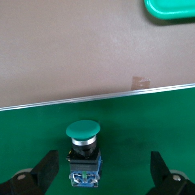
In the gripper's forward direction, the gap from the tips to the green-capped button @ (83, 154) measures 1.5 cm.
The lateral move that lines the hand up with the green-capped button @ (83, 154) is 2.6 cm to the left.
